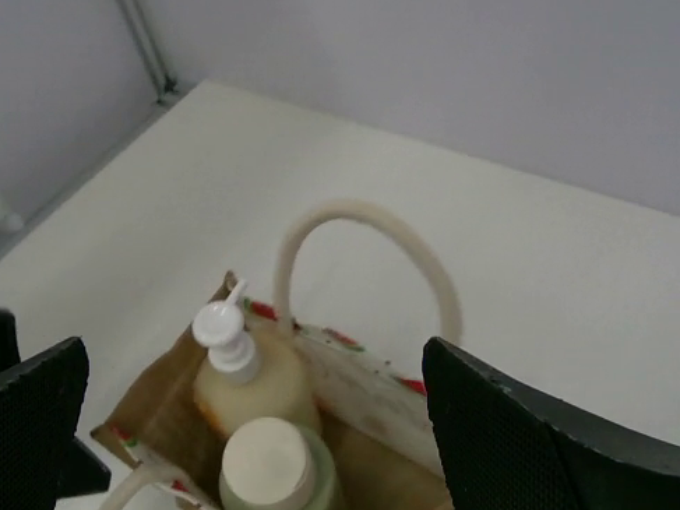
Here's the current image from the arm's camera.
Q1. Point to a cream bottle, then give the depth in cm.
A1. <246, 380>, 35.1 cm

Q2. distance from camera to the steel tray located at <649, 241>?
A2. I can't find the steel tray in this picture.

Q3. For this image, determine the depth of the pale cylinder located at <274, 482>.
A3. 28.8 cm

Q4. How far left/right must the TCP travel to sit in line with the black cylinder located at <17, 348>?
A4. I can't answer that: there isn't a black cylinder in the photo.

